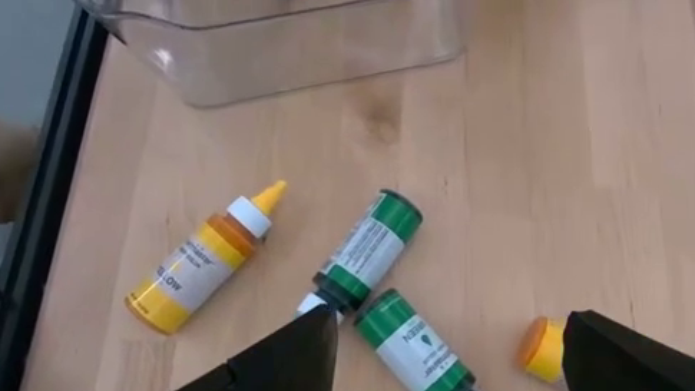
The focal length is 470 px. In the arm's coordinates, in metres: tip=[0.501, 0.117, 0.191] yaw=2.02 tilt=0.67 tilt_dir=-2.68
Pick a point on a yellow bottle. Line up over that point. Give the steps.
Yellow bottle: at (205, 262)
Going straight down, the gripper lands at: (430, 366)
Error right in the image ≈ -0.136 m
Error up in the image ≈ 0.060 m
Image right, in the arm's axes = (cos(yaw), sin(yaw)) = (cos(2.02), sin(2.02)) = (-0.434, 0.901)
Image up, in the arm's axes = (-sin(yaw), cos(yaw)) = (-0.901, -0.434)
Move = error right · image right + error up · image up = -0.136 · (-0.434, 0.901) + 0.060 · (-0.901, -0.434) = (0.005, -0.149) m
Target = tip + move = (0.501, 0.117) + (0.005, -0.149) = (0.506, -0.032) m
Distance to move = √(0.005² + (-0.149)²) = 0.149 m
Lined up to begin with (within 0.02 m)? 0.149 ≥ 0.02, so no
